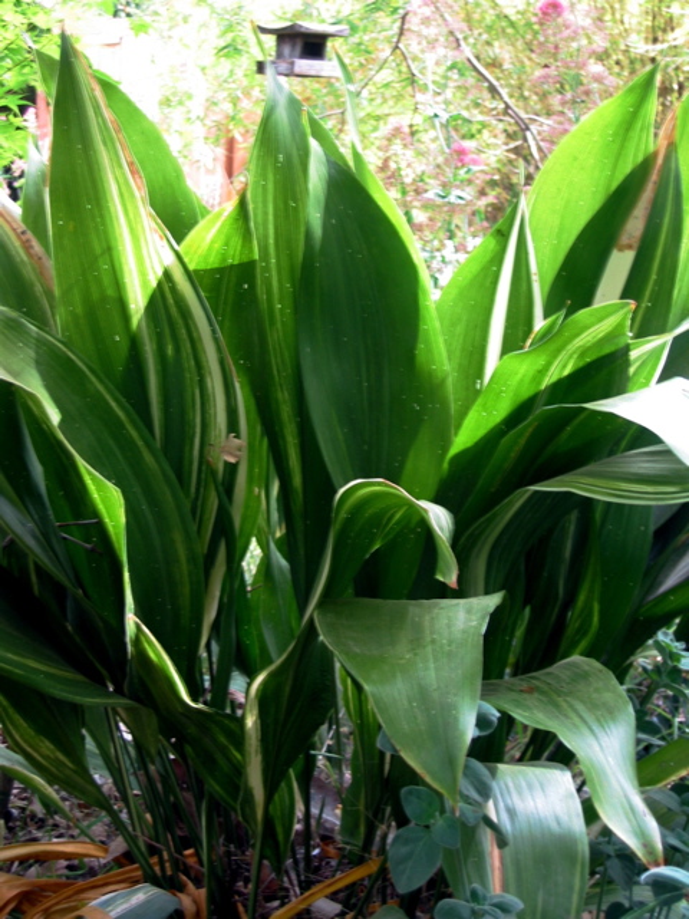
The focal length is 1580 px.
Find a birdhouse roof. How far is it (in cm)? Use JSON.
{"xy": [306, 29], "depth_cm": 437.4}
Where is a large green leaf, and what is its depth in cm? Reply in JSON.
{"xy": [277, 300], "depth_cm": 134.8}
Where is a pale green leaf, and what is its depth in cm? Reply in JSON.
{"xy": [583, 183], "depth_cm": 148.0}
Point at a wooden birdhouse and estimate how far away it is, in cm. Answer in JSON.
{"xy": [303, 49], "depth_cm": 445.1}
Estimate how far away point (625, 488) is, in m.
1.191
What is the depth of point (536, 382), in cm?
126.8
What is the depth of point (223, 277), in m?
1.402
